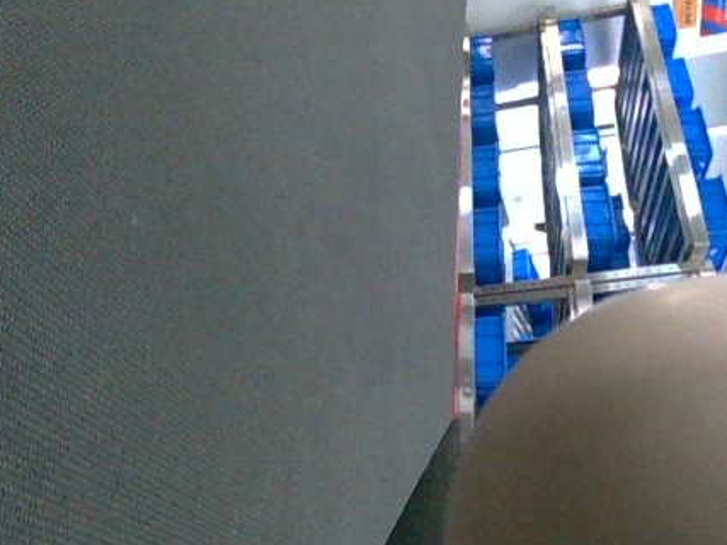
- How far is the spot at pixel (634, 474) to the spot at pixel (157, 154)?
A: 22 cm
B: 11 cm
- A
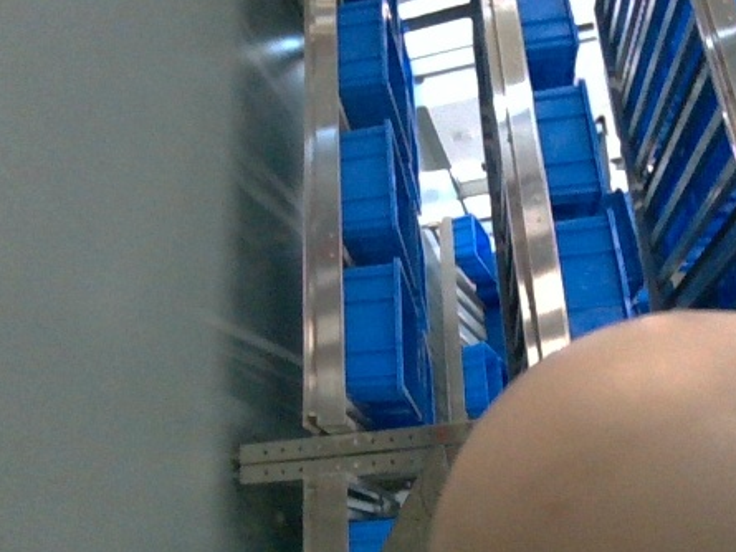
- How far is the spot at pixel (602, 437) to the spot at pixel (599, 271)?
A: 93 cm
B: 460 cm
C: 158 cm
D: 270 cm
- C
